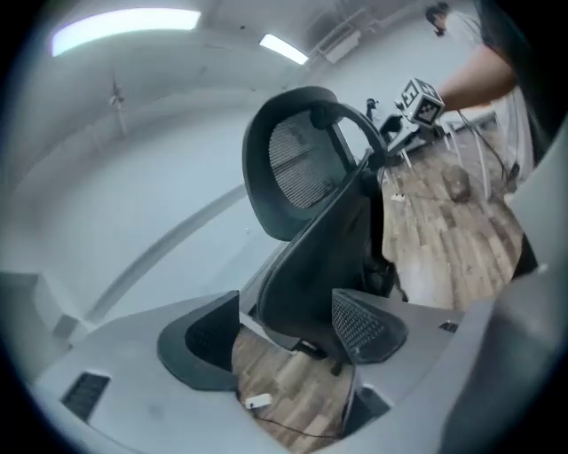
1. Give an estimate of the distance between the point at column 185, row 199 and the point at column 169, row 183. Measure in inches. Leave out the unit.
10.5
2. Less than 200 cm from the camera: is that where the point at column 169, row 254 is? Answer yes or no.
Yes.
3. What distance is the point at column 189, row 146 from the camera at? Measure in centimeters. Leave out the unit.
137.8
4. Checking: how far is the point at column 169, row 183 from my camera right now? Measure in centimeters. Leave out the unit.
117.1
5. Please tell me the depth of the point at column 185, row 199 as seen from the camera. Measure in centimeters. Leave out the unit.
126.9
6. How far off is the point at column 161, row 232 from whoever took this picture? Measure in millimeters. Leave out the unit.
1060
